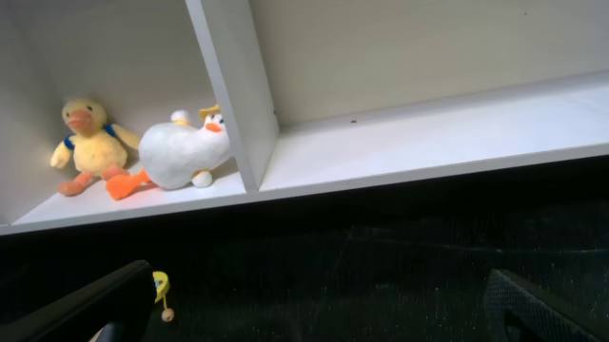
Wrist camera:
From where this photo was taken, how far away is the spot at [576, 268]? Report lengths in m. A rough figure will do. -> about 0.28 metres
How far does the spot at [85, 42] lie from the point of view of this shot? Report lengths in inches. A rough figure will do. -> about 17 inches
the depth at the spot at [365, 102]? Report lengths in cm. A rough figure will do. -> about 48 centimetres
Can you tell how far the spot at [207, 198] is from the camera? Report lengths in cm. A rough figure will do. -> about 33 centimetres
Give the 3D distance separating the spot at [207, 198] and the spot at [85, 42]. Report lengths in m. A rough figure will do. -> about 0.30 metres
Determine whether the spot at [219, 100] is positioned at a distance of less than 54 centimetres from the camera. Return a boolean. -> true
